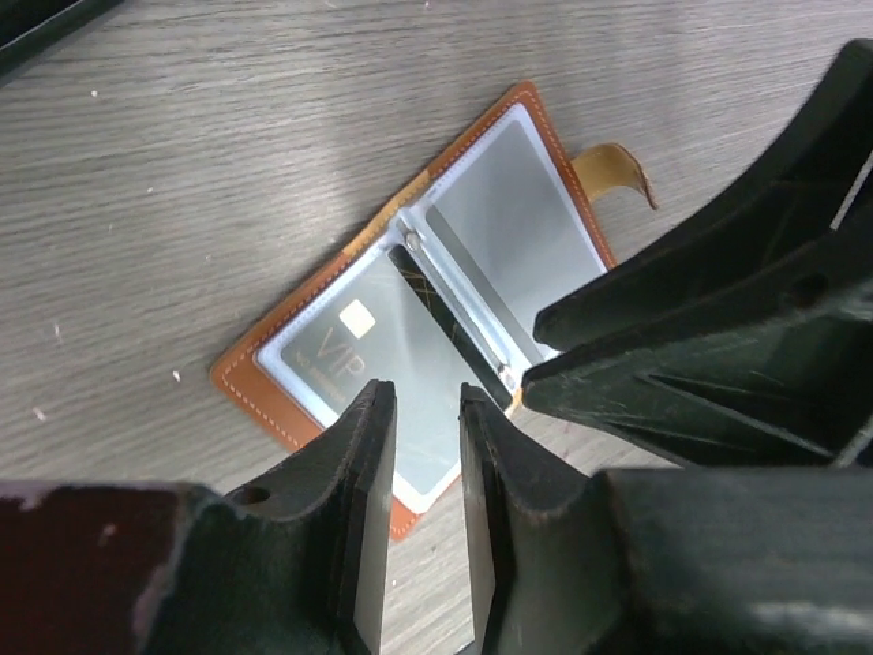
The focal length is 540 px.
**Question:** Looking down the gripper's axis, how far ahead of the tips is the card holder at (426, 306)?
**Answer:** about 2.1 inches

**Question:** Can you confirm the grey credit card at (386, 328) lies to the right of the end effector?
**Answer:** no

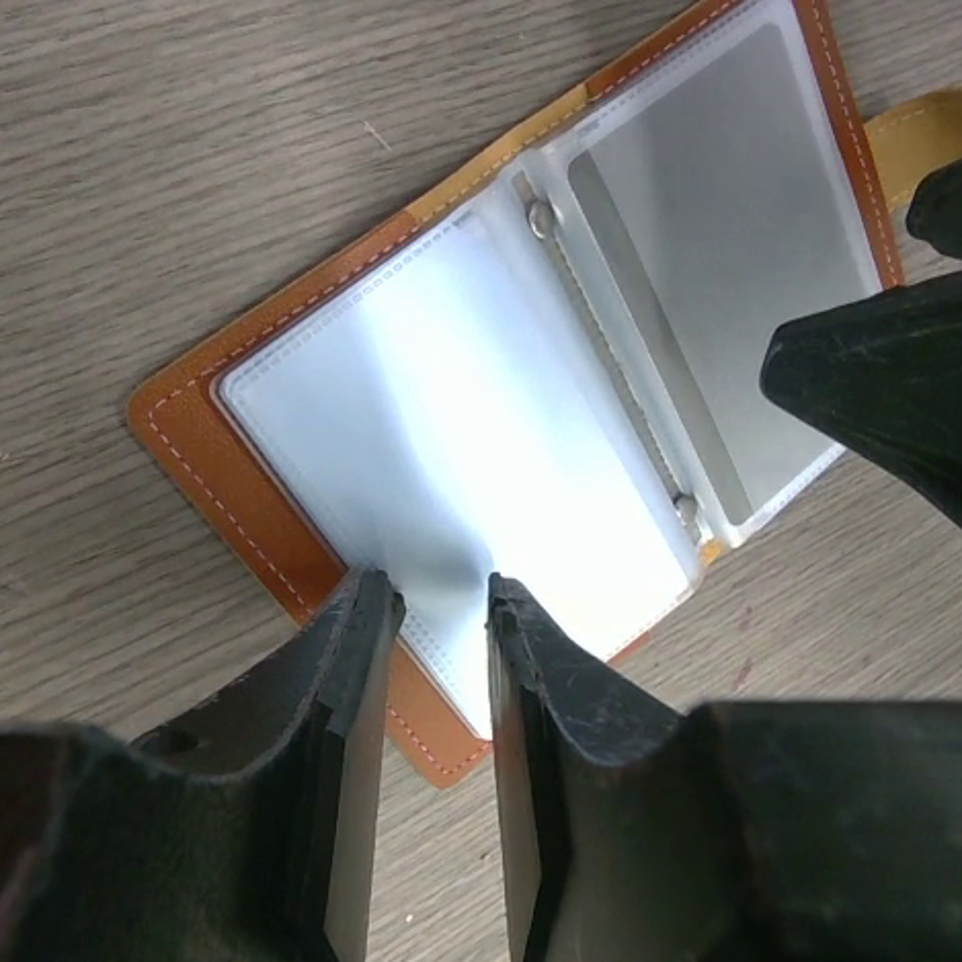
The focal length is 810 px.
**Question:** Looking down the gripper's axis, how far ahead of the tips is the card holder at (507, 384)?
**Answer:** about 1.2 inches

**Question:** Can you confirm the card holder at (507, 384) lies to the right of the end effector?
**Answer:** yes

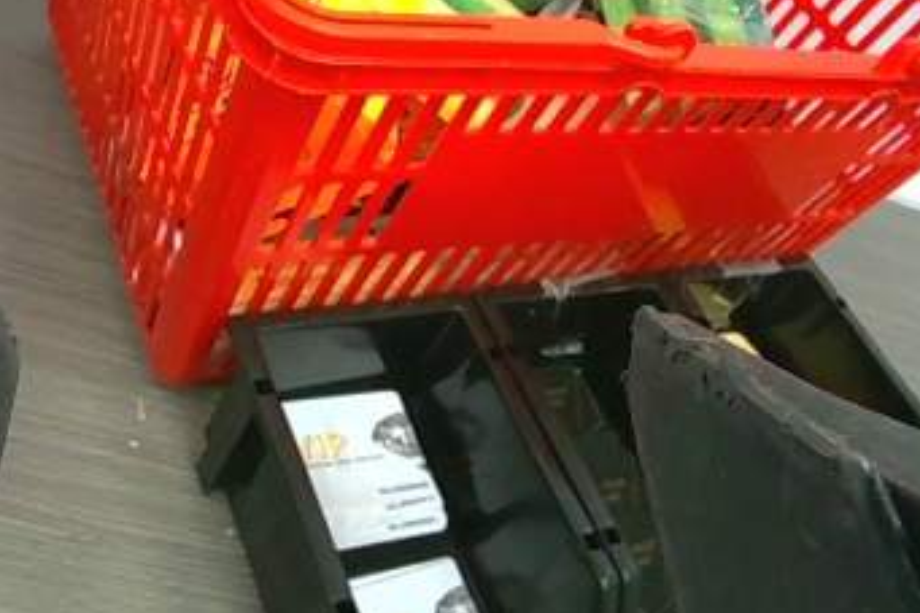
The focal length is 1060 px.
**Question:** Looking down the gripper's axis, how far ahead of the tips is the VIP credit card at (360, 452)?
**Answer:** about 5.2 inches

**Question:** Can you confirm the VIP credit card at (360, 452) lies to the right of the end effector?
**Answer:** yes

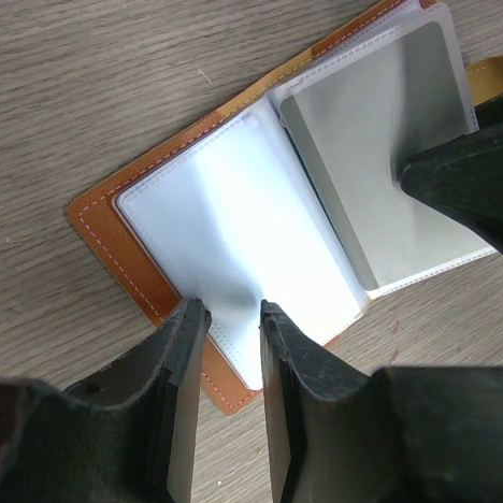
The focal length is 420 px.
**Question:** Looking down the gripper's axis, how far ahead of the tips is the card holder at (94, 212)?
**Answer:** about 0.5 inches

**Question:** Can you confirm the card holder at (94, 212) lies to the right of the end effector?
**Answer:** no

